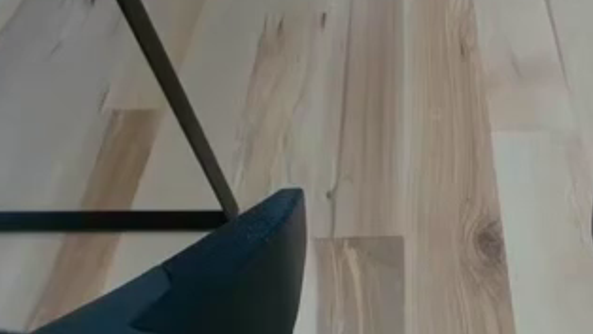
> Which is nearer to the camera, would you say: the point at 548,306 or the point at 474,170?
the point at 548,306
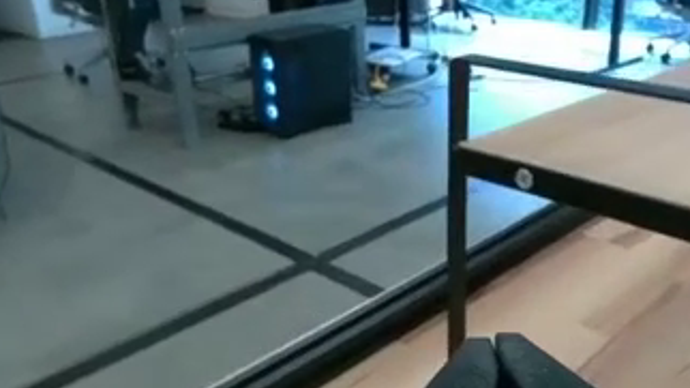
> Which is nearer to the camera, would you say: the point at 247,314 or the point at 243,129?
the point at 247,314
